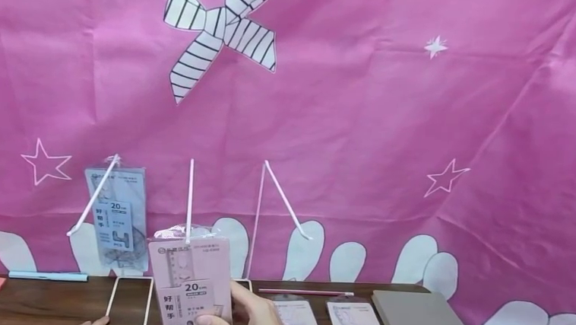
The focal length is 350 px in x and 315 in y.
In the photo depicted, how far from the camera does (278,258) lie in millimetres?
658

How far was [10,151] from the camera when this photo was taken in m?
0.43

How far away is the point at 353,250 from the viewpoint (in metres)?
0.67

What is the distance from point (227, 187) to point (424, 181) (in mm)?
317

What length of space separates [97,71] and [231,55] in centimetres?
16.3

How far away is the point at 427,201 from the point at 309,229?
0.20m

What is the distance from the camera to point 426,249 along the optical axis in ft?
2.33

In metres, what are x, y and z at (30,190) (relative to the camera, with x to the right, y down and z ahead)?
(-0.377, 0.041, 0.456)

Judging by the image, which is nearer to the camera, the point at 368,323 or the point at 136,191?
the point at 136,191

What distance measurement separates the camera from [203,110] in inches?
18.95

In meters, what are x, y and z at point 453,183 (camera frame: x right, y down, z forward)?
(0.266, 0.043, 0.639)

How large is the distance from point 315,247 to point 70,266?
0.45 m

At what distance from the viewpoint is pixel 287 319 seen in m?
0.59

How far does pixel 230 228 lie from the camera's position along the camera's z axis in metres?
0.60

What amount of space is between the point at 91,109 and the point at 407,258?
2.083ft

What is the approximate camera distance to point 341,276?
0.71 meters

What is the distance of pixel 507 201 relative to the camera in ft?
1.89

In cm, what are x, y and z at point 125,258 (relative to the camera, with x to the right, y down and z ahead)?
(-27.4, 17.9, 54.3)

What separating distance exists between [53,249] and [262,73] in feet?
1.55
